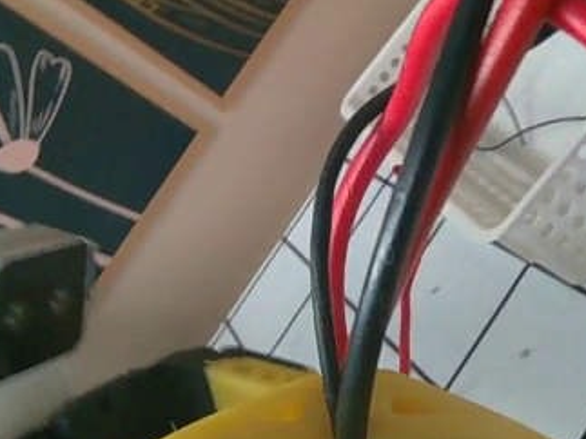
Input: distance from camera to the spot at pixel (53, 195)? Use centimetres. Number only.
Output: 71.8
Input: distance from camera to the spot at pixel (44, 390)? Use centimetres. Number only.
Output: 25.8
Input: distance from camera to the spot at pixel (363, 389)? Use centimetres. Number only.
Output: 6.9
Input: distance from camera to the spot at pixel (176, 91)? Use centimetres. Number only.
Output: 73.1
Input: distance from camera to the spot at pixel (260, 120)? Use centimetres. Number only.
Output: 76.9
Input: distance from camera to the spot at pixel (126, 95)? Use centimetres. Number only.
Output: 71.5
